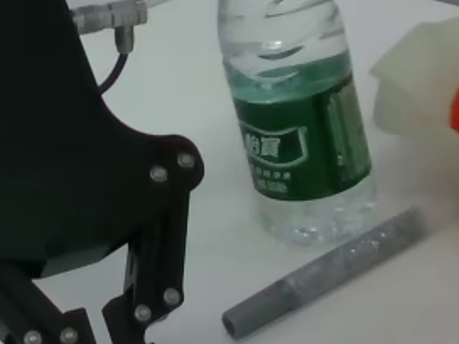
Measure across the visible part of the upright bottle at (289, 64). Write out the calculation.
Physical span: about 5.7 cm
Edges: (227, 77), (348, 52)
Apparent span = sqrt((348 - 227)^2 + (77 - 52)^2) = 124 px
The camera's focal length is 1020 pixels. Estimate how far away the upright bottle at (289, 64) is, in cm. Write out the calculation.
Depth = focal length * physical span / apparent span = 1020 * 5.7 / 124 = 46.9 cm
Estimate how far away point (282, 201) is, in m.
0.49
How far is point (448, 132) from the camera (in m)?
0.45
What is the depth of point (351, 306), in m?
0.45
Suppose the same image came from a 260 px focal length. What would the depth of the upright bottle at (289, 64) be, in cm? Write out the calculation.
Depth = focal length * physical span / apparent span = 260 * 5.7 / 124 = 12.0 cm
